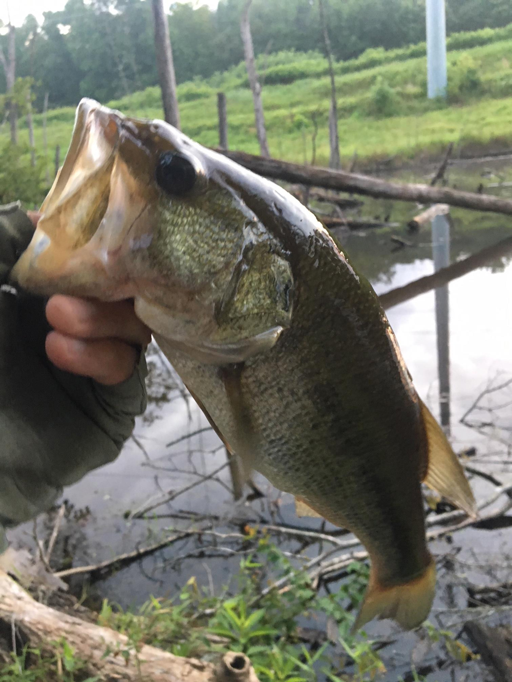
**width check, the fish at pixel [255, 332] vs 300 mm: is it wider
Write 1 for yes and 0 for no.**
0

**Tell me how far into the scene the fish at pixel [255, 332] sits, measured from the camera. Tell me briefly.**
Depth: 332 mm.

